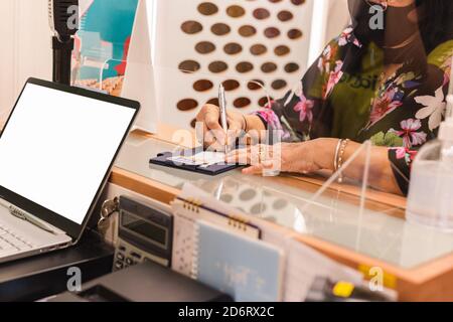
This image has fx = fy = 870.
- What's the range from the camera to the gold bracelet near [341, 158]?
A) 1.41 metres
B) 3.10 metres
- A)
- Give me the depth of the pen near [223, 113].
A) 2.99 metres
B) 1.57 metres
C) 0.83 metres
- B)
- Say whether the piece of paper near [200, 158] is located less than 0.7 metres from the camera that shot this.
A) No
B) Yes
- A)
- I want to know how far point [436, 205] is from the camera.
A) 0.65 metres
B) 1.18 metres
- B)
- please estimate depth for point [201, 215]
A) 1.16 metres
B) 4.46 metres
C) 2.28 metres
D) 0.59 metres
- A)
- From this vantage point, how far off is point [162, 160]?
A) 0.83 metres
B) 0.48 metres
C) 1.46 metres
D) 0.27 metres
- C)
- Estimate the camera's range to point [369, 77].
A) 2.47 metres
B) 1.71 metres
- B)
